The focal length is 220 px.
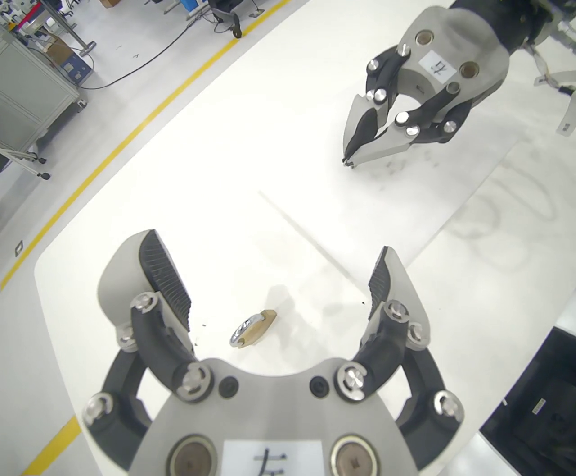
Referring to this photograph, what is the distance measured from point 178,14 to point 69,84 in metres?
1.50

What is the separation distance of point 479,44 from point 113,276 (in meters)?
0.25

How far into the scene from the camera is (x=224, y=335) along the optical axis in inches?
9.87

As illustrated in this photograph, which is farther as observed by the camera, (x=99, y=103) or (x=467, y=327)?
(x=99, y=103)

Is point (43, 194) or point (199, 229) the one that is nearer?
point (199, 229)

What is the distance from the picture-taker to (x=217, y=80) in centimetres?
40.9

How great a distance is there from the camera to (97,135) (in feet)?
6.45

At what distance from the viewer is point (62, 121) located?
2301mm

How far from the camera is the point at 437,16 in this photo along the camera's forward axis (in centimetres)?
13.7

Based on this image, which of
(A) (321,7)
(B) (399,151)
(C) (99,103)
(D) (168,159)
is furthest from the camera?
(C) (99,103)

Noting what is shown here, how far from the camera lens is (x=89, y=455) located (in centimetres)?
24.6

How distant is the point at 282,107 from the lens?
340 mm

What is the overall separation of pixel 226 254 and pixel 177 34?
3.12 meters

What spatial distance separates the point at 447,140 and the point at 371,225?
0.356 feet

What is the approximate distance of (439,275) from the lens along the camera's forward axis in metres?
0.21

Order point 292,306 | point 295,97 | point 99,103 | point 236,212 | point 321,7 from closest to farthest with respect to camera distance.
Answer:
point 292,306 < point 236,212 < point 295,97 < point 321,7 < point 99,103

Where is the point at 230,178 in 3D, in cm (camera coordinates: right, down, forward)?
(-7.4, -9.0, 31.9)

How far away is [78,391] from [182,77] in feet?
7.79

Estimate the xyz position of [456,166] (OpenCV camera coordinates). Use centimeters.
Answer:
(20.5, -8.5, 24.1)

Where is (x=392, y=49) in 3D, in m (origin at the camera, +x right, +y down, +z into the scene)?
(0.088, -0.150, 0.160)

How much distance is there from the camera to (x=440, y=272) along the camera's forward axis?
21.5 centimetres

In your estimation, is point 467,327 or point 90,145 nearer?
point 467,327

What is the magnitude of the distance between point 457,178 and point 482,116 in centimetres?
10.1
